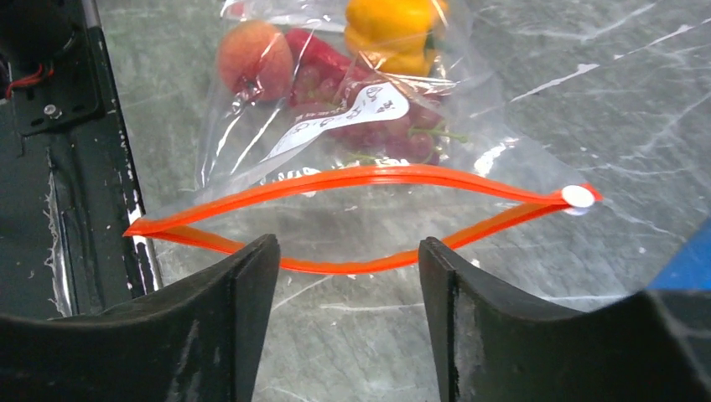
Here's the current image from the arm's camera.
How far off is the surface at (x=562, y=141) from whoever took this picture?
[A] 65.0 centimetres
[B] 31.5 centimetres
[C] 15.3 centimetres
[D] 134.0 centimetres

B

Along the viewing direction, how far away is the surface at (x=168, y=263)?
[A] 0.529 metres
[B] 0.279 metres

B

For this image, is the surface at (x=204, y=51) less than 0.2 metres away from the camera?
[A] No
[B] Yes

A

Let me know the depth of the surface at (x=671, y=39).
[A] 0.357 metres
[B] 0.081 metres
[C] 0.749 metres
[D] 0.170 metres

A

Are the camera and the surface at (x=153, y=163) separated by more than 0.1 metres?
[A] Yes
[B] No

A

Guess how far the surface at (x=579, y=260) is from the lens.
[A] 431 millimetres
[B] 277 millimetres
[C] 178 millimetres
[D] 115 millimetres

B

